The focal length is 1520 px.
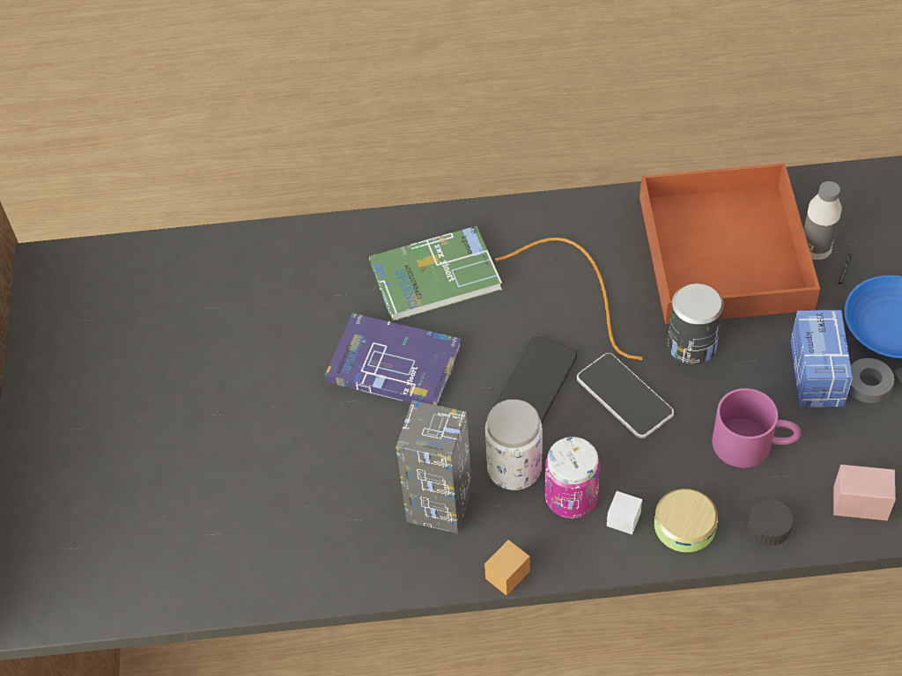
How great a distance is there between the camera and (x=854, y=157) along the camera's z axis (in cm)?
357.6

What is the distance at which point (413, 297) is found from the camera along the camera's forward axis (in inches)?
92.33

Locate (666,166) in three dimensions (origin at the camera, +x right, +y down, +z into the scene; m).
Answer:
(0.508, -0.404, 3.586)

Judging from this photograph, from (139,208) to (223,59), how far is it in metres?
0.514

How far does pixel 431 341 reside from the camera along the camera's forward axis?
7.528ft

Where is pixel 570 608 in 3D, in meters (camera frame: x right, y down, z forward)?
(0.230, 0.523, 2.938)

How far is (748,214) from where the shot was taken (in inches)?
95.69

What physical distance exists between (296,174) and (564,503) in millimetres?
1735

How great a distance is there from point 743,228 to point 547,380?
429mm

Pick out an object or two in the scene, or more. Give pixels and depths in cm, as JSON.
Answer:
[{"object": "bottle", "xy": [823, 220], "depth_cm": 229.8}]

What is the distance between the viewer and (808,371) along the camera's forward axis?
2.162 metres

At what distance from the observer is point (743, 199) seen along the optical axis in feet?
8.035

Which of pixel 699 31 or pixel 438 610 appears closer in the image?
pixel 438 610

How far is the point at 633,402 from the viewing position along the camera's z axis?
87.66 inches

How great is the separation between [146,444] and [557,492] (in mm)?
614

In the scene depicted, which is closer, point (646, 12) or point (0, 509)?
point (0, 509)

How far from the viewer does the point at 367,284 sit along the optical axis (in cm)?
238.8

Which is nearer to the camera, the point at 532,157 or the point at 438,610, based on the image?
the point at 438,610
